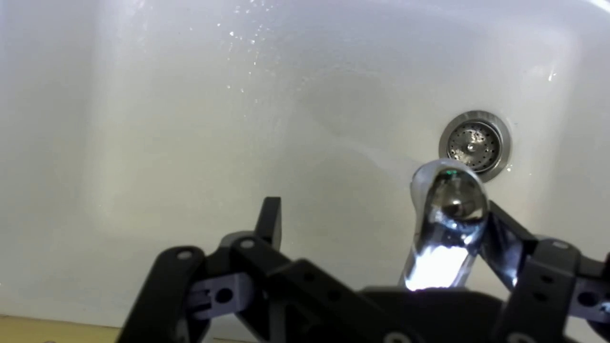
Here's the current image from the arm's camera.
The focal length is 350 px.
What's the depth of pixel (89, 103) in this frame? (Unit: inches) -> Approx. 18.1 in.
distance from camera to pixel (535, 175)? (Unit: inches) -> Approx. 20.6 in.
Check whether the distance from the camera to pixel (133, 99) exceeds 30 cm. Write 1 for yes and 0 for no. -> 1
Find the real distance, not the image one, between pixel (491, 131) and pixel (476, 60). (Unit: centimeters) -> Approx. 10.7 cm.
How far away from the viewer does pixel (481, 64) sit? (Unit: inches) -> Approx. 19.8 in.
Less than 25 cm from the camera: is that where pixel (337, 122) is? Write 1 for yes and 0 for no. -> 0
